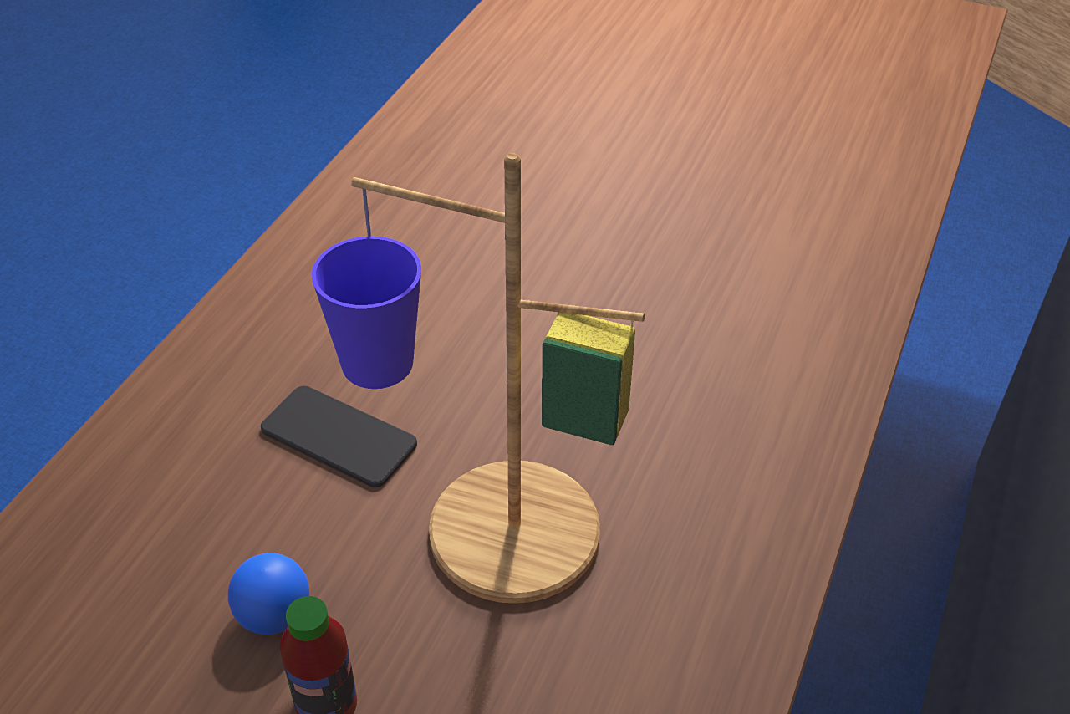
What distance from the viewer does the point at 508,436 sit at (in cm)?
100.1

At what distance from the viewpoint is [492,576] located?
1.049 metres

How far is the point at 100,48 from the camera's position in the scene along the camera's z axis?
11.390 feet

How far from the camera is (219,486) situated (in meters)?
1.136

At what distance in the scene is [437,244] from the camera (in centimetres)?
138.9

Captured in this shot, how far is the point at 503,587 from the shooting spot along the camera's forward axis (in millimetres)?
1041

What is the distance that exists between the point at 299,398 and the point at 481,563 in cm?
27.6

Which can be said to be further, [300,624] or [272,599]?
[272,599]

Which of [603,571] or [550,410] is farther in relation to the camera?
[603,571]

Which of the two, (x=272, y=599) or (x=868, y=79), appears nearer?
(x=272, y=599)

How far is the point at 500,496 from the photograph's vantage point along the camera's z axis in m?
1.112

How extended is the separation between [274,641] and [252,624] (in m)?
0.040

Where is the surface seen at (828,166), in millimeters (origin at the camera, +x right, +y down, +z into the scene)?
(364, -236, 1502)

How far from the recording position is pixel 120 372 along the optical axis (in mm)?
2553

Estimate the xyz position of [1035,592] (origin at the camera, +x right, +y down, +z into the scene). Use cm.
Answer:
(52.2, 24.6, 126.6)

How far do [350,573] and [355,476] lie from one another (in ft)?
0.348

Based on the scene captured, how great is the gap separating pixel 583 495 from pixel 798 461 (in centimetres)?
21.5
